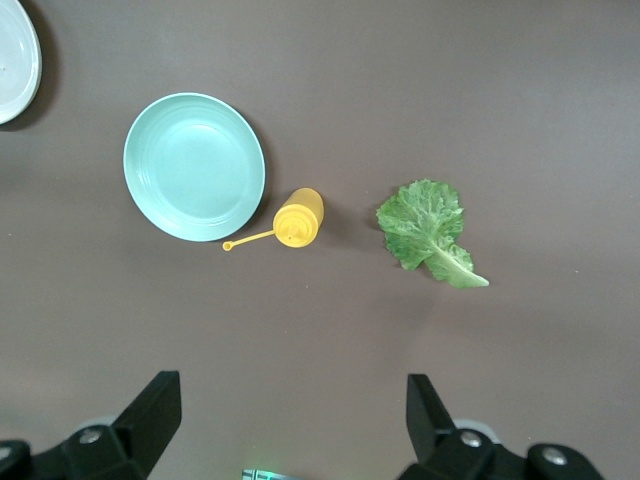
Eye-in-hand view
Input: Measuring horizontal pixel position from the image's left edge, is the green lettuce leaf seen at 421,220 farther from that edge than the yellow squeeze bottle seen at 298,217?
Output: yes
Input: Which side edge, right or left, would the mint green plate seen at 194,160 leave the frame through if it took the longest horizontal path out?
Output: right
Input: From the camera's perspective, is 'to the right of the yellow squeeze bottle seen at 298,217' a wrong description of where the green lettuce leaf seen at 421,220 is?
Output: no
